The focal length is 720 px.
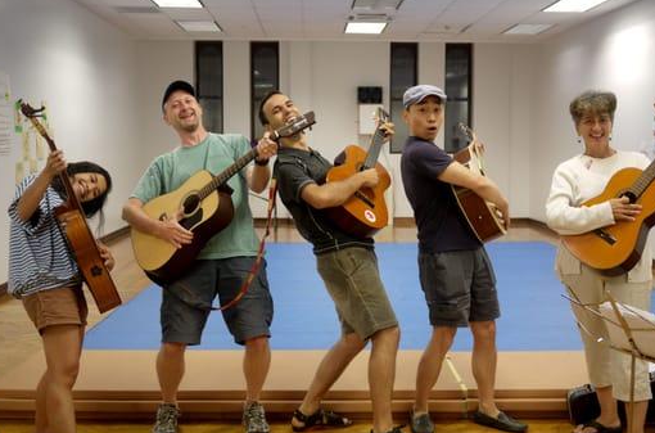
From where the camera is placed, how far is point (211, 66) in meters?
12.8

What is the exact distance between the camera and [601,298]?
10.1 feet

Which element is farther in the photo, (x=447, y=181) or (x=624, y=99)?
(x=624, y=99)

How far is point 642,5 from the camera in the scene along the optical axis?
27.8ft

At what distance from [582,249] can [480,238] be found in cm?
42

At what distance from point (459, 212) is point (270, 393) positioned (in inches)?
51.1

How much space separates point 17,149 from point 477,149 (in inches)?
217

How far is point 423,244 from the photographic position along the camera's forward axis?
10.6 ft

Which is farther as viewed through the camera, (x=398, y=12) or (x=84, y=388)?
(x=398, y=12)

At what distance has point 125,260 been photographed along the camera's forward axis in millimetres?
8885

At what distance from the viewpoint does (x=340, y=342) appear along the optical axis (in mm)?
3263

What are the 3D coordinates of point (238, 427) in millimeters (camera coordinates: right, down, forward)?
(-428, 1010, 3461)

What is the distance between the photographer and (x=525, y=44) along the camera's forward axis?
12.7 meters

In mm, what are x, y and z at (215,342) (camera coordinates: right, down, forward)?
(-788, 884, 5081)

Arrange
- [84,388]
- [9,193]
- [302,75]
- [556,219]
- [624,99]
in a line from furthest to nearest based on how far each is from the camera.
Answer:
[302,75]
[624,99]
[9,193]
[84,388]
[556,219]

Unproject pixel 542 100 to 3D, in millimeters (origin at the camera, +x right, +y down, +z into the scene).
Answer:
(3677, -1975, 12260)

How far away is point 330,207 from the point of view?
9.84 ft

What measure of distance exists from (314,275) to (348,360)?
4.44 meters

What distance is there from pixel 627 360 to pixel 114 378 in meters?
2.48

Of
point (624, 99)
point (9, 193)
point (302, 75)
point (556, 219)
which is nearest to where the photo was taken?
point (556, 219)

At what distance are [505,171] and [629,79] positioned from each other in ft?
14.4

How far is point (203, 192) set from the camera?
3.14 metres
